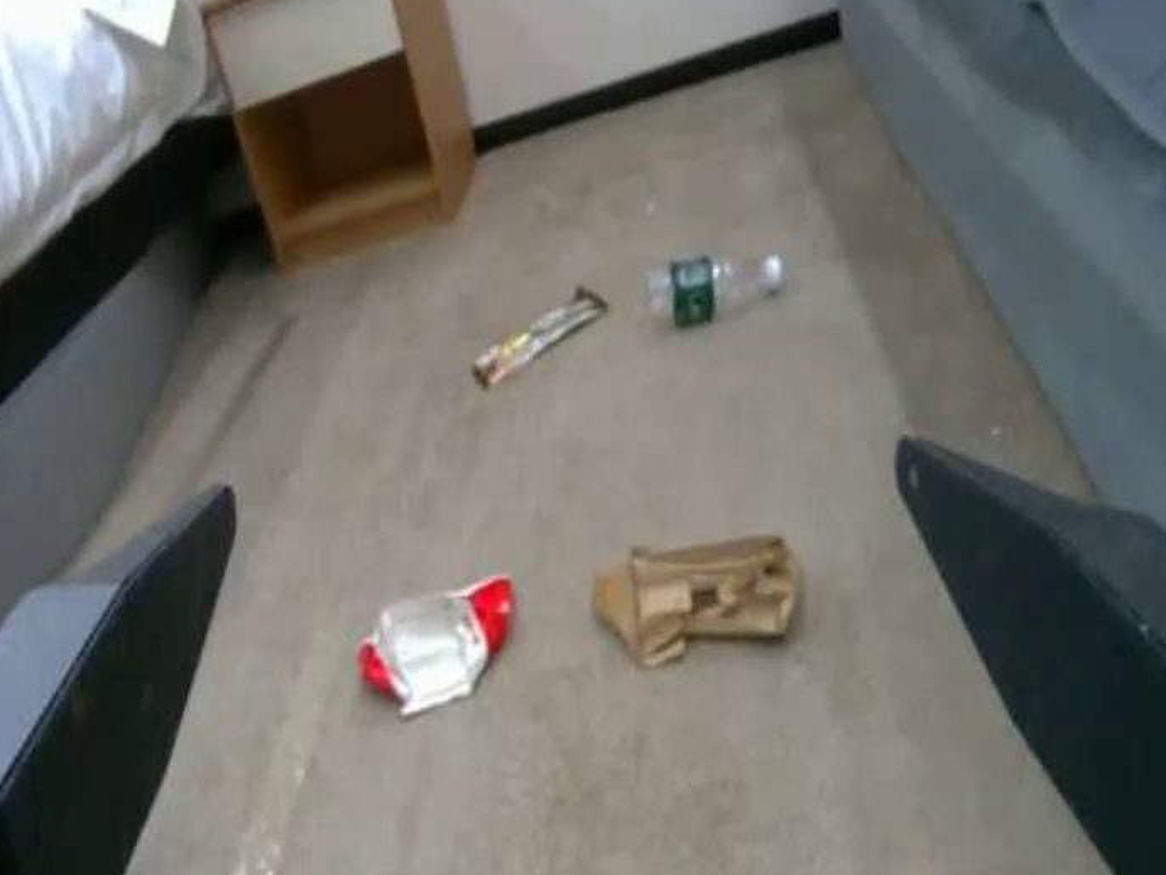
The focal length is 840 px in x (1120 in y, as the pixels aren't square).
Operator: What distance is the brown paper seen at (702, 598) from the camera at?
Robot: 71.6 cm.
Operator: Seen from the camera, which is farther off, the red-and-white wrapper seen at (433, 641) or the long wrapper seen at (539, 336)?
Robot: The long wrapper.
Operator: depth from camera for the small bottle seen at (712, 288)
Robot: 108.5 cm.
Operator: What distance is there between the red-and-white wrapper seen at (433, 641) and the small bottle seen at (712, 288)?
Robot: 53.0 cm.
